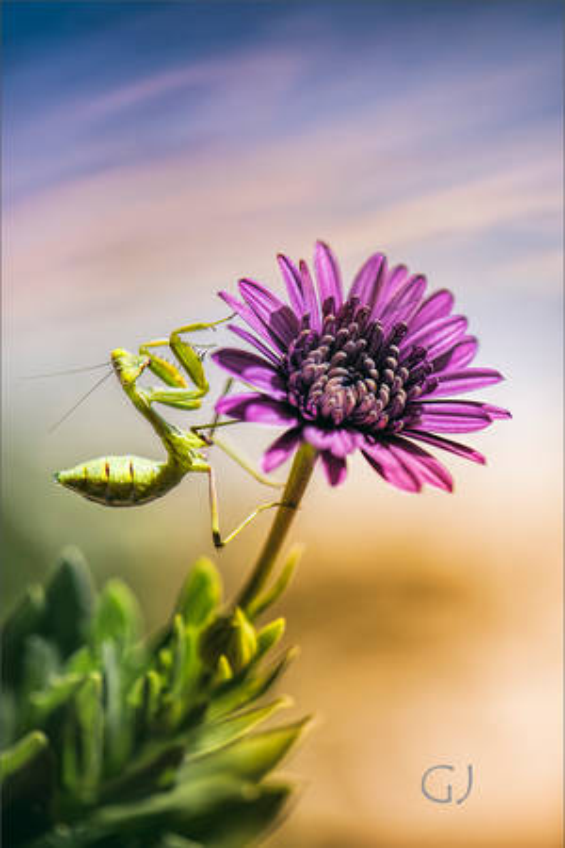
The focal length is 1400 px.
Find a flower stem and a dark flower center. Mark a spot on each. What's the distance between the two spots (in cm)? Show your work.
Flower stem: pixel (279, 522), depth ≈ 21.7 cm
Dark flower center: pixel (355, 372), depth ≈ 22.0 cm
Offset across the image ≈ 2.6 cm
Depth offset = 22.0 - 21.7 = 0.3 cm
Distance = √(offset across the image² + depth offset²) = √(2.6² + 0.3²) = 2.6 cm
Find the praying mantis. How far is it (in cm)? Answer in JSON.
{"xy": [174, 440], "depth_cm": 22.6}
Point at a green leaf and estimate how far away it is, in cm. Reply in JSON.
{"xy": [187, 811], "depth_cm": 24.4}
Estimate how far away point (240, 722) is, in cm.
23.7
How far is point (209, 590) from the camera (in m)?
0.246
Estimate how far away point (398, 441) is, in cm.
21.4
